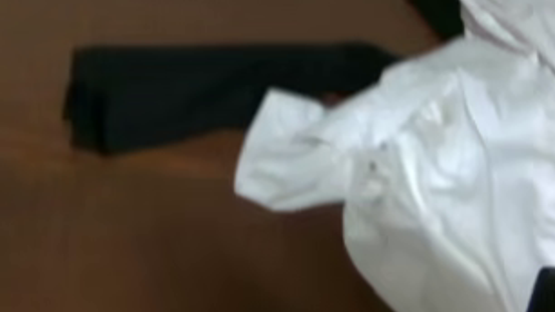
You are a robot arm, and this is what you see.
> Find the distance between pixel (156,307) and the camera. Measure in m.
0.309 m
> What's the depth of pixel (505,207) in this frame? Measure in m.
0.347 m
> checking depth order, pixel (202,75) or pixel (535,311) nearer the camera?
pixel (535,311)
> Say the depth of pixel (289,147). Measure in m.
0.367 m
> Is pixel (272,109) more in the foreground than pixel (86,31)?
yes
